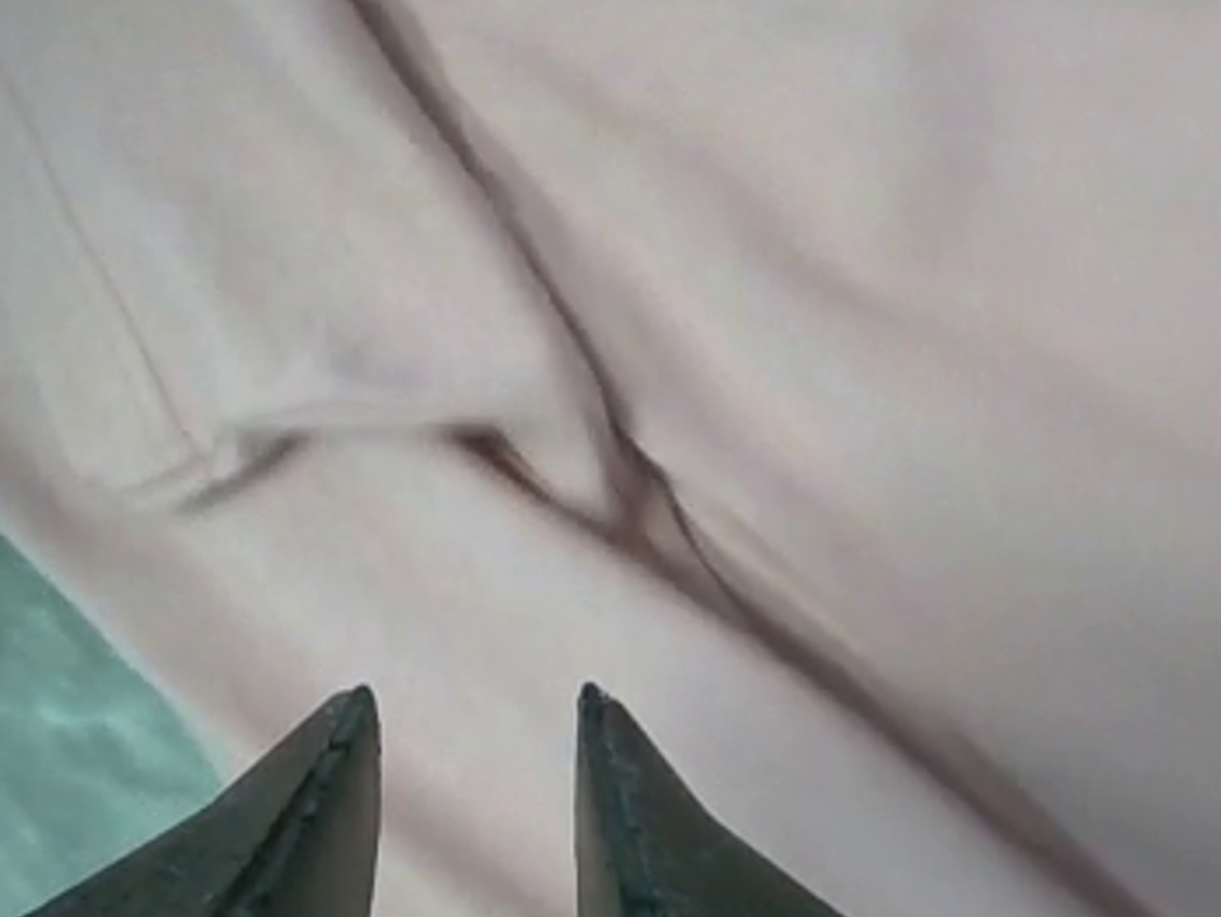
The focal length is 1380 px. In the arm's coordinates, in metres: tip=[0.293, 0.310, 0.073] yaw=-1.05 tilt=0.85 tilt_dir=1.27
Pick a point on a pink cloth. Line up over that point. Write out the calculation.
Pink cloth: pixel (830, 239)
Where the gripper would land: (728, 601)
Gap right in the picture ≈ 0.012 m
Gap up in the picture ≈ 0.049 m
Picture right, in the arm's axes = (cos(yaw), sin(yaw)) = (cos(-1.05), sin(-1.05)) = (0.498, -0.867)
Picture up, in the arm's axes = (-sin(yaw), cos(yaw)) = (0.867, 0.498)
Move = gap right · picture right + gap up · picture up = 0.012 · (0.498, -0.867) + 0.049 · (0.867, 0.498) = (0.048, 0.014) m
Target = tip + move = (0.293, 0.310) + (0.048, 0.014) = (0.341, 0.324) m
Distance to move = √(0.048² + 0.014²) = 0.050 m
Lined up before the move (within 0.02 m)? 0.050 ≥ 0.02, so no
